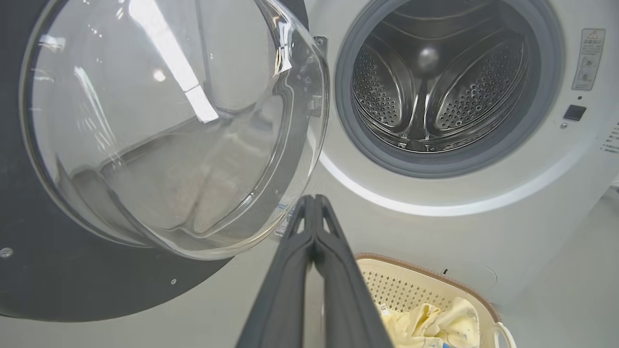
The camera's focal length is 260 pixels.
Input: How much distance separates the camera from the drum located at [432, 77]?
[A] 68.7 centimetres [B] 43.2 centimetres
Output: [A] 68.7 centimetres
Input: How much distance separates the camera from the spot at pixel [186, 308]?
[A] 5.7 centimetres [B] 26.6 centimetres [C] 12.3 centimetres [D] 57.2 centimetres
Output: [D] 57.2 centimetres
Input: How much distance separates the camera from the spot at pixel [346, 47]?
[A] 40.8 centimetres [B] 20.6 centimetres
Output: [A] 40.8 centimetres
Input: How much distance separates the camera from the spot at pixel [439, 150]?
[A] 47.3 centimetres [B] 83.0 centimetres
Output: [A] 47.3 centimetres
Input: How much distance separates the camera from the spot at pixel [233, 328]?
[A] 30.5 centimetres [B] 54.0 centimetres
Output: [B] 54.0 centimetres
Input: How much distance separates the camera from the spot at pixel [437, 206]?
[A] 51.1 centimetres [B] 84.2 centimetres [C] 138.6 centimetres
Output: [A] 51.1 centimetres
